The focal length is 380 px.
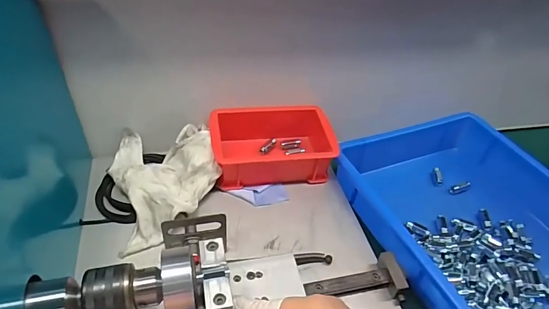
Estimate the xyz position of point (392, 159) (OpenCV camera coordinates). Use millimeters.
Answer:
(170, 7, 548)

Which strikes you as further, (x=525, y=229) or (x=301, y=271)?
(x=525, y=229)

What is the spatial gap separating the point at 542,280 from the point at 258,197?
32.9cm

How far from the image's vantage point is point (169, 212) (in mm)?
401

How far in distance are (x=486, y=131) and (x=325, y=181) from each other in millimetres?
246

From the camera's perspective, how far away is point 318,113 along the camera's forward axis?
19.74 inches

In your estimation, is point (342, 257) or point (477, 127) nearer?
point (342, 257)

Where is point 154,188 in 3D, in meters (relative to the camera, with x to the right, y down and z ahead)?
(-0.135, 0.038, 0.428)

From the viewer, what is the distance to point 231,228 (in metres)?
0.424

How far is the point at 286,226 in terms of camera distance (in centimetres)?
43.2

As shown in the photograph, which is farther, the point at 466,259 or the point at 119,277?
the point at 466,259

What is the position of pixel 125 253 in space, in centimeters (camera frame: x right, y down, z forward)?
(-15.2, 10.2, 38.8)

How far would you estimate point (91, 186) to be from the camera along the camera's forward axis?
1.476ft

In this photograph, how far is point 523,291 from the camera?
0.406m

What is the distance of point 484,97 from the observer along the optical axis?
2.509 feet

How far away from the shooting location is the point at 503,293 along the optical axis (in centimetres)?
40.1

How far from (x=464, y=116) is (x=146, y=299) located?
1.606ft

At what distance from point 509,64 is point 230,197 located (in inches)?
23.29

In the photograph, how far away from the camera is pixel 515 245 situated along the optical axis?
43.9cm

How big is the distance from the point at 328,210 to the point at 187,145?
18.6cm

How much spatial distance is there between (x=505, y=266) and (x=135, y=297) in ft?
1.271

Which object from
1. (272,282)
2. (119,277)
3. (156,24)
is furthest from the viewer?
(156,24)

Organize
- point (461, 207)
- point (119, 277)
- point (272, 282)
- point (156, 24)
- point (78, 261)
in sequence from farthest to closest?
point (461, 207) → point (156, 24) → point (78, 261) → point (272, 282) → point (119, 277)
